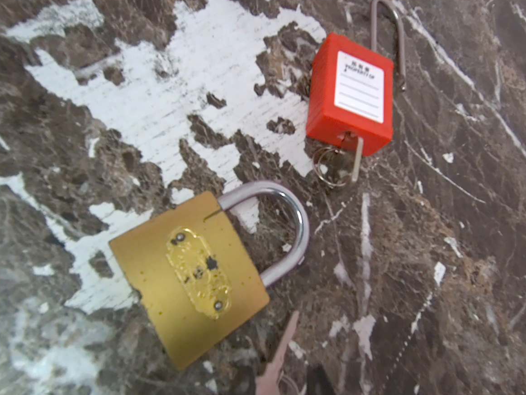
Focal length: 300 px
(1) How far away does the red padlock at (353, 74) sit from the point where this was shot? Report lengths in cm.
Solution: ~14.8cm
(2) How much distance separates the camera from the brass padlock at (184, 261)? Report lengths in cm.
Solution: ~10.5cm
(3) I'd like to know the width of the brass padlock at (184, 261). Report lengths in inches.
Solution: ~1.8in
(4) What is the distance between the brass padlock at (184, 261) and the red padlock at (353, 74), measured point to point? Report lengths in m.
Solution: ~0.112m
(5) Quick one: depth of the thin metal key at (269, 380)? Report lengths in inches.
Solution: ~4.8in
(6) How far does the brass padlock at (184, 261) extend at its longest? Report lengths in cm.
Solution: ~6.9cm
